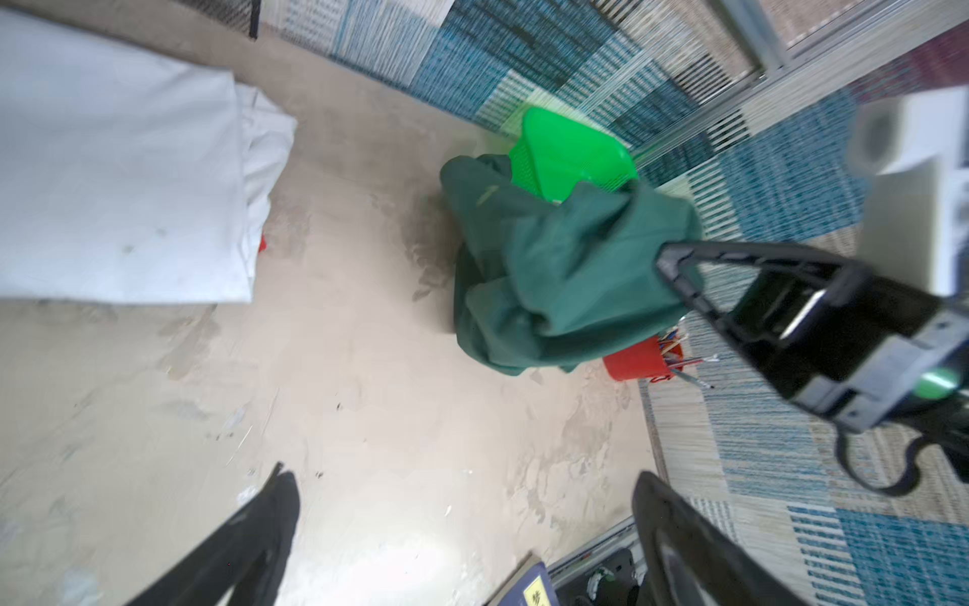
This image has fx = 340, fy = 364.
left or right for the white shirt at [115, 200]
Answer in a sentence.
The lateral correction needed for the white shirt at [115, 200] is to the left.
Which side of the fingers is the green shirt at [555, 263] on, and how far over? Answer in a sentence.
The left/right displacement of the green shirt at [555, 263] relative to the tool tip is 62 mm right.
Is the white shirt at [115, 200] beyond where the jaws end up after a 100 mm advance along their pointing direction? Answer yes or no.
yes
If the gripper moves 200 mm in the direction it points, is it still short of the green shirt at [555, 263], or not? Answer yes or no.
no
As viewed from the wrist camera, by how much is the white shirt at [115, 200] above or below the gripper's line? Answer in a sentence.
In the tool frame, the up-or-down offset from the tool line to the white shirt at [115, 200] is 29 mm up.
